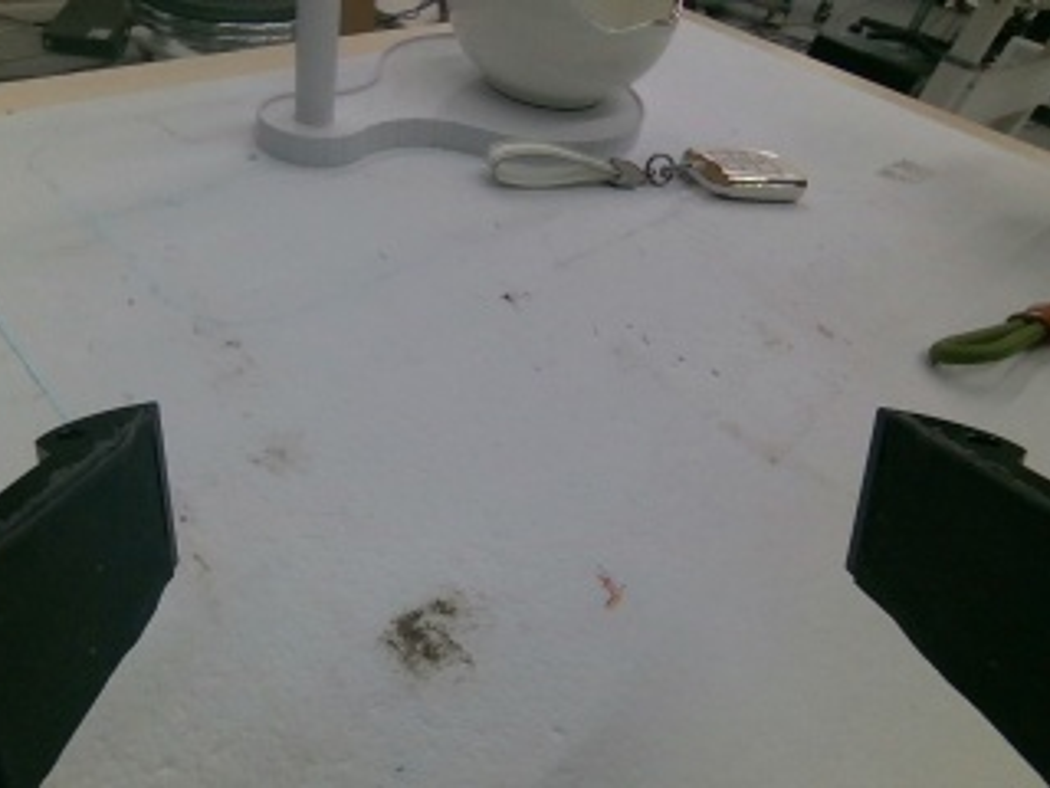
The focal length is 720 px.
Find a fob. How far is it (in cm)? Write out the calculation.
Location: (743, 172)
Opposite edges: (682, 169), (807, 180)
Apparent size = sqrt((807 - 682)**2 + (180 - 169)**2) = 125 px
Actual size ~ 7.0 cm
Depth = focal length * actual size / apparent size = 720 * 7.0 / 125 = 40.3 cm
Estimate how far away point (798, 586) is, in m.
0.22
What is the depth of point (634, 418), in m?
0.26
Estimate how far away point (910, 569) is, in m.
0.09
